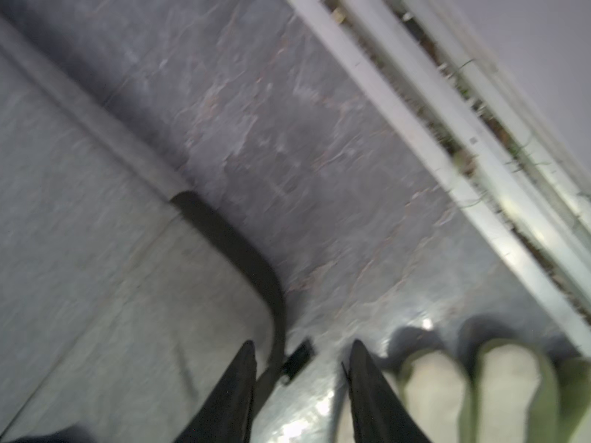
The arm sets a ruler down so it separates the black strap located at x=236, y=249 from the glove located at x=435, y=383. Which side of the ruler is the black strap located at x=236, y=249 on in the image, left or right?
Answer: left
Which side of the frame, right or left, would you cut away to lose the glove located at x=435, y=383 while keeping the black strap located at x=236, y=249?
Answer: right
